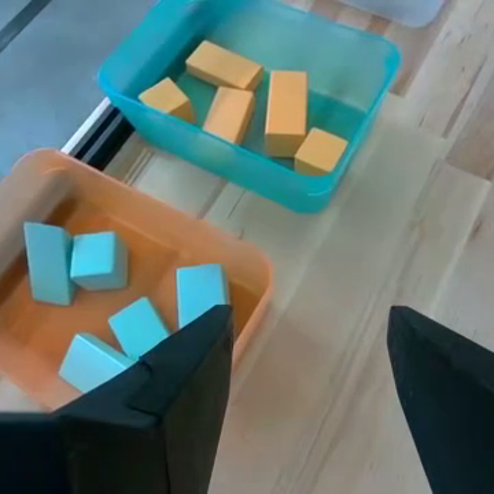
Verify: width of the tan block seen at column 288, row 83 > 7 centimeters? no
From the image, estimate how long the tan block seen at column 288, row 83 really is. 6.6 centimeters end to end.
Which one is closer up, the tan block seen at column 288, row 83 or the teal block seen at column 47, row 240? Should be the teal block.
